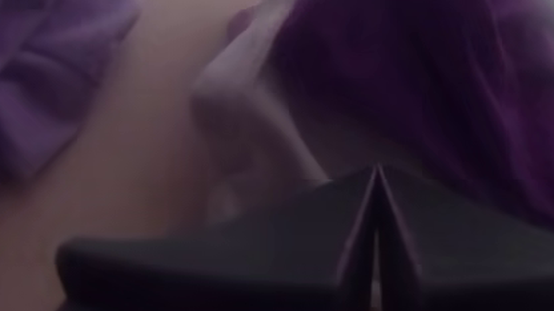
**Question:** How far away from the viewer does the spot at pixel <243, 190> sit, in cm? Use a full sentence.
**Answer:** In this image, the depth of the spot at pixel <243, 190> is roughly 20.1 centimeters.

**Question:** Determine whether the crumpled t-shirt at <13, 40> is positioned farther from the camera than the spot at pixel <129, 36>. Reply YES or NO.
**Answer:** NO

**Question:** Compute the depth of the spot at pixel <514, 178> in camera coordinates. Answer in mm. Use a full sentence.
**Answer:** Relative to the camera, the spot at pixel <514, 178> sits at a depth of 212 millimeters.

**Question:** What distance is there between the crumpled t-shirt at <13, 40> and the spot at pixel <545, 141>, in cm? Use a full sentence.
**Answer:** Taking depth into account, the crumpled t-shirt at <13, 40> and the spot at pixel <545, 141> are 28.9 centimeters apart.

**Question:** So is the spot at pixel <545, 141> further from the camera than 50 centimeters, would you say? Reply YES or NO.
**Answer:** NO

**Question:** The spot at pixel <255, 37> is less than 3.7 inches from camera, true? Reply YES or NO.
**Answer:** NO

